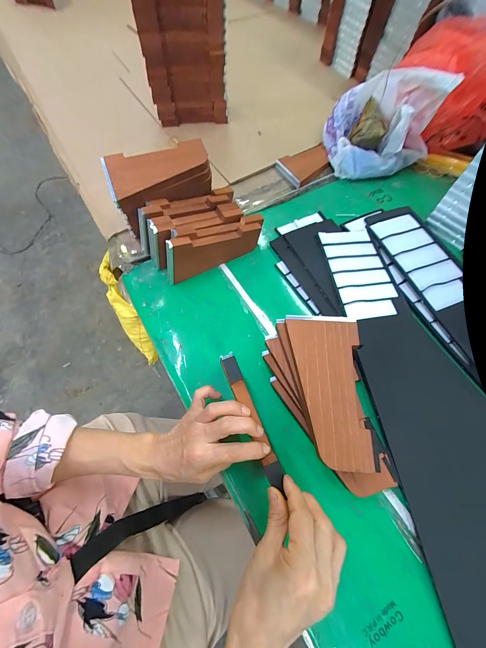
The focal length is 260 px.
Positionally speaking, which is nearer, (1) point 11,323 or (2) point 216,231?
(2) point 216,231

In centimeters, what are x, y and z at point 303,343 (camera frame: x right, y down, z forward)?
(6.5, 2.1, 28.3)

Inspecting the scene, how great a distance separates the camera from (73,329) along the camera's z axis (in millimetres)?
1140

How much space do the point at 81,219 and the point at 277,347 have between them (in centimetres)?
154.0

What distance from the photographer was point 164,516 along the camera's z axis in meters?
0.383

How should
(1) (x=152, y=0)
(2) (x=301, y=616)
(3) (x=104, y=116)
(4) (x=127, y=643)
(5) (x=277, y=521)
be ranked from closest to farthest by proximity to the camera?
(2) (x=301, y=616) < (5) (x=277, y=521) < (4) (x=127, y=643) < (1) (x=152, y=0) < (3) (x=104, y=116)

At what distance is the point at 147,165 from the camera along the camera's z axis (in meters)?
0.395

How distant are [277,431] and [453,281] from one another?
36.5cm

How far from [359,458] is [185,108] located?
29.21 inches

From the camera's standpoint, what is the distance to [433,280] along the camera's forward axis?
0.418m

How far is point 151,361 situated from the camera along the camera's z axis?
1056 mm

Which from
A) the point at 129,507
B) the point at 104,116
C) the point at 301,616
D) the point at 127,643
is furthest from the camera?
the point at 104,116

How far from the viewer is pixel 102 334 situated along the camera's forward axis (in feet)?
3.722

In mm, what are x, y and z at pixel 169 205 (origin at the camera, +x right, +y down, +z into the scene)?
(-115, -186, 413)

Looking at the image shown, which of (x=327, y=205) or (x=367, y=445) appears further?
(x=327, y=205)

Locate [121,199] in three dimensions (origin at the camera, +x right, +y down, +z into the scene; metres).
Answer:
(-0.171, -0.176, 0.370)

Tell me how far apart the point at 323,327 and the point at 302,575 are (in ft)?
0.687

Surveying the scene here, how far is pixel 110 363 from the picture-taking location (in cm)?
107.1

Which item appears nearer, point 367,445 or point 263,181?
point 367,445

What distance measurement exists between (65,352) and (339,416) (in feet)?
3.913

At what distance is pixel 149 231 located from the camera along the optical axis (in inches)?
15.01

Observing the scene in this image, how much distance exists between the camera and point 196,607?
1.116 ft

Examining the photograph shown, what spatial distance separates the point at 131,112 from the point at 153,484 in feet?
2.830
